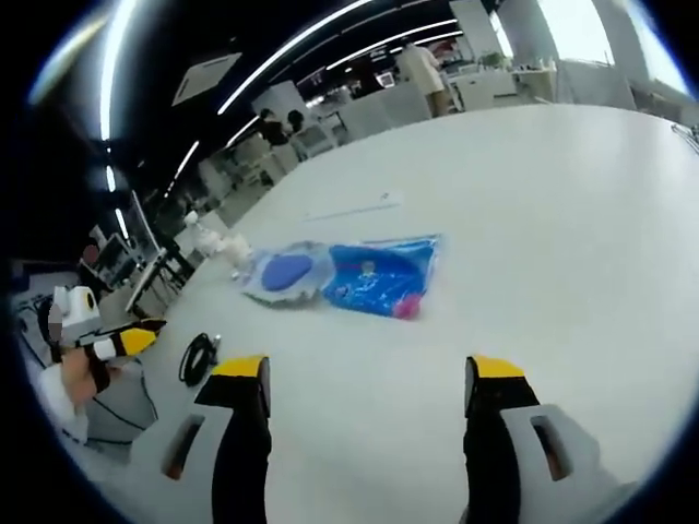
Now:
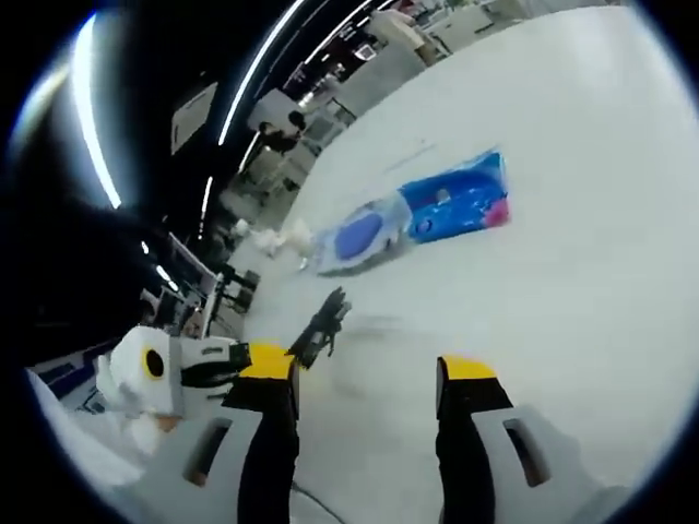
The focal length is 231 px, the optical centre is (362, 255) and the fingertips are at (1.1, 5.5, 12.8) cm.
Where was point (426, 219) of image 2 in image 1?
[345, 286]
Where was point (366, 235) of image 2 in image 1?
[292, 274]
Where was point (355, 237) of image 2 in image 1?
[282, 272]
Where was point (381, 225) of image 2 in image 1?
[309, 270]
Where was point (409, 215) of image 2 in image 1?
[331, 274]
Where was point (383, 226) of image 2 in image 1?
[310, 272]
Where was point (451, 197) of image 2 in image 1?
[375, 273]
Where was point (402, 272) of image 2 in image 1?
[307, 327]
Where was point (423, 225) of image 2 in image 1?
[340, 290]
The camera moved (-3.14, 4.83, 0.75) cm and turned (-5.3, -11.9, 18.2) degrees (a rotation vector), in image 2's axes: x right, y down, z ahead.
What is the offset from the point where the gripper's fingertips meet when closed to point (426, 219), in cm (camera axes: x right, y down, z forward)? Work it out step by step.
Same point in image 1: (345, 286)
Lens distortion: small
Without the rotation = (345, 286) rotated by (5.3, 11.9, -18.2) degrees = (400, 261)
Disparity in y = 261 - 219 = 42 px
Pixels from centre = 261 - 255 = 6 px
Depth = (focal length * move down - pixels from centre * move ahead) / disparity = (231 * 4.83 - 6 * 0.75) / 42 = (1115.73 - 4.5) / 42 = 1111.23 / 42 = 26.5 cm
Right of the camera: about 7.6 cm
Down from the camera: about -4.2 cm
Offset = (right, down, depth) - fingertips = (7.6, -4.2, 26.5) - (1.1, 5.5, 12.8) = (6.5, -9.7, 13.7) cm
Between the fingers? no
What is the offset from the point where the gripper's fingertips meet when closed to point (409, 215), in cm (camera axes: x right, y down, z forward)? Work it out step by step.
Same point in image 1: (331, 274)
Lens distortion: small
Without the rotation = (331, 274) rotated by (5.3, 11.9, -18.2) degrees = (383, 254)
Disparity in y = 254 - 215 = 39 px
Pixels from centre = 254 - 255 = -1 px
Depth = (focal length * move down - pixels from centre * move ahead) / disparity = (231 * 4.83 - (-1) * 0.75) / 39 = (1115.73 - (-0.75)) / 39 = 1116.48 / 39 = 28.6 cm
Right of the camera = (x - centre x) * depth / focal length = (409 - 362) * 28.6 / 231 = 5.8 cm
Down from the camera = (y - centre y) * depth / focal length = (215 - 255) * 28.6 / 231 = -5.0 cm
Offset = (right, down, depth) - fingertips = (5.8, -5.0, 28.6) - (1.1, 5.5, 12.8) = (4.7, -10.5, 15.8) cm
Between the fingers? no
